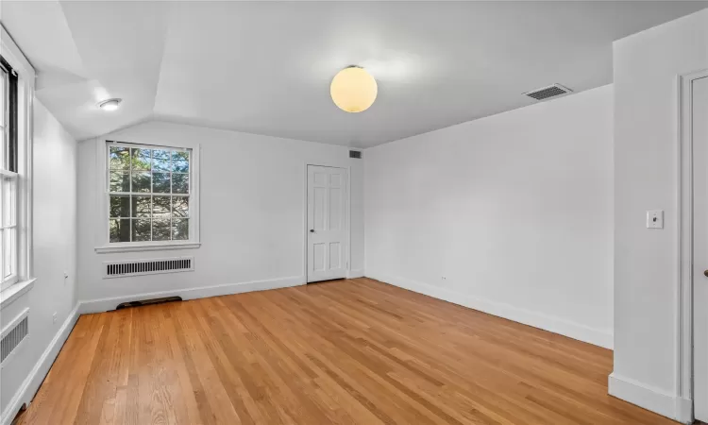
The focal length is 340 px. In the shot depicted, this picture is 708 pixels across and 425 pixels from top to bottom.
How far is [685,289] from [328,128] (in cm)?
426

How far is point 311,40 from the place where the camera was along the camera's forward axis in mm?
2434

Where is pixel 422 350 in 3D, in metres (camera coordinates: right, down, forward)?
(0.65, 1.31, 3.21)

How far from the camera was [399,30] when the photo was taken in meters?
2.31

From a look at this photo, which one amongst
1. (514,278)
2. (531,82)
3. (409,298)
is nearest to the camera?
(531,82)

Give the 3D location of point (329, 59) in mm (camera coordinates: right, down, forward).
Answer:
(-196, -1248, 2748)

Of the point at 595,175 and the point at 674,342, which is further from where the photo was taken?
the point at 595,175

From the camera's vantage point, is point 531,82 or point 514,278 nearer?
point 531,82

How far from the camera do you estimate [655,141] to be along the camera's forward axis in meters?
2.29

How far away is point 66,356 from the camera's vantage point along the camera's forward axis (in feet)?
10.0

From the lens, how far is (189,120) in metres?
4.68

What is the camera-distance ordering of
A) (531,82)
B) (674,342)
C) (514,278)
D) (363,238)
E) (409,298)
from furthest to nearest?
(363,238) → (409,298) → (514,278) → (531,82) → (674,342)

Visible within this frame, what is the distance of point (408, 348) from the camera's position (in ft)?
10.7

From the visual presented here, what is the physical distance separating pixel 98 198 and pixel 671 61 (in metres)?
5.94

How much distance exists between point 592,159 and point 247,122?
420cm

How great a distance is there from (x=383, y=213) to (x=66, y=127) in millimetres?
4573

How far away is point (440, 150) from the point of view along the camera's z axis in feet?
16.8

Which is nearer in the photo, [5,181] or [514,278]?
[5,181]

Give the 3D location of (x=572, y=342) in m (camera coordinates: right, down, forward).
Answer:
(2.21, 1.31, 3.42)

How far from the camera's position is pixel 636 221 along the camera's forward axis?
7.79 feet

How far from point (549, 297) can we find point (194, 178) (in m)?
4.95

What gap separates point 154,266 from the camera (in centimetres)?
475

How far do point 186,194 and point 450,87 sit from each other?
3.93 m
